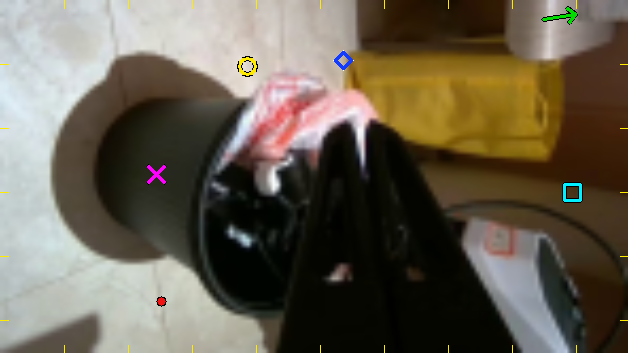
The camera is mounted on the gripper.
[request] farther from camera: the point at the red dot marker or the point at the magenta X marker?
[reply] the point at the red dot marker
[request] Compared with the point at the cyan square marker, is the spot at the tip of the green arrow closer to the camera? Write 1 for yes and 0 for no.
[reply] 1
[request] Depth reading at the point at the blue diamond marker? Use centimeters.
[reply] approximately 94.6 cm
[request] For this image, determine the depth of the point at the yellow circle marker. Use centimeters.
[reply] approximately 78.1 cm
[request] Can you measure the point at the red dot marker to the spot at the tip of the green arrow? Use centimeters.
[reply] approximately 77.9 cm
